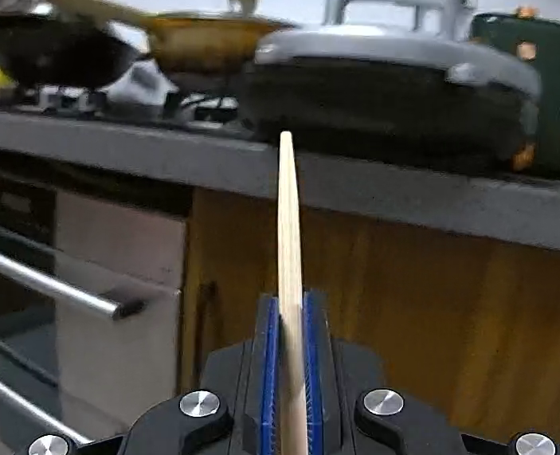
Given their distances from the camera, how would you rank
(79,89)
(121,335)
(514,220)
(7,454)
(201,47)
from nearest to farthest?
(514,220) → (121,335) → (201,47) → (7,454) → (79,89)

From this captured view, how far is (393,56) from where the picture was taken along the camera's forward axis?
368 millimetres

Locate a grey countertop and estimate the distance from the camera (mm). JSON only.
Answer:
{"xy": [413, 194], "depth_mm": 376}

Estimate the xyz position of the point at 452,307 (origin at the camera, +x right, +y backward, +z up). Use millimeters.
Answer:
(147, -400, -71)

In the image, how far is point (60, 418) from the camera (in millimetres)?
633

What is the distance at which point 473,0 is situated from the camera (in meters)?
0.84

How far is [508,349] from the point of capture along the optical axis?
0.39 m

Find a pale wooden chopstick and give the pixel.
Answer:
(294, 379)

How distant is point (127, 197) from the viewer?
541 mm

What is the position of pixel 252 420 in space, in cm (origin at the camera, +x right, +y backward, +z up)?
(-0.5, -8.2, -3.4)

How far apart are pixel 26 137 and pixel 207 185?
27.1 centimetres

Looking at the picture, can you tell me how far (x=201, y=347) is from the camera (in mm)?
509

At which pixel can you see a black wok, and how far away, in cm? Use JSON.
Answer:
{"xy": [59, 47], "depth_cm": 86.7}

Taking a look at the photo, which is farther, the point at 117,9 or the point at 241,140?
the point at 117,9

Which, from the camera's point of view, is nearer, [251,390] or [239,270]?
[251,390]

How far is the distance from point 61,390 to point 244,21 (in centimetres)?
58.4

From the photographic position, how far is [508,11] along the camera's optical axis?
817 mm

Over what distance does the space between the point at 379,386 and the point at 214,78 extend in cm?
66.4

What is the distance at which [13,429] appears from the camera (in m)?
0.70

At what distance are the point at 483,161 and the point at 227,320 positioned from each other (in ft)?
0.95

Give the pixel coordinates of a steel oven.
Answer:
(39, 300)

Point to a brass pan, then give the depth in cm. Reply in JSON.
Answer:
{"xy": [214, 35], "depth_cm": 65.0}

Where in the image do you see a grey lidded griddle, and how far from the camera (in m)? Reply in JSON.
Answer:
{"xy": [389, 75], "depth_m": 0.356}
